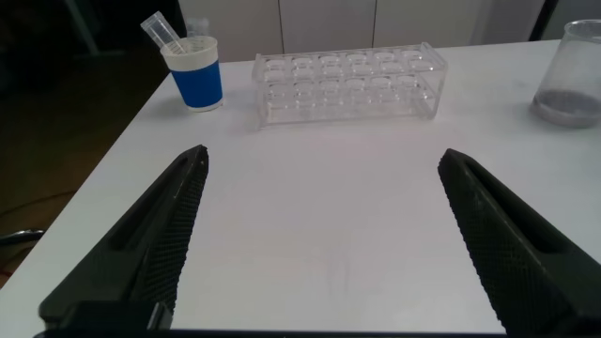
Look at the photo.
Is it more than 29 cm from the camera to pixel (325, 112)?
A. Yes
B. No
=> A
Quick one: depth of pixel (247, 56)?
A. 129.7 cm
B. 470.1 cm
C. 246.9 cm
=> A
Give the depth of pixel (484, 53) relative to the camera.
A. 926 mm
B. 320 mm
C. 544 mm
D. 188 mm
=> C
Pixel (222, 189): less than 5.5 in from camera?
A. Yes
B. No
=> B
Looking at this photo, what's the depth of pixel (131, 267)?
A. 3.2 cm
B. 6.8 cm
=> B
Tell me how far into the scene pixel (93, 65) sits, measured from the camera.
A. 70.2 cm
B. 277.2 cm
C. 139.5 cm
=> B
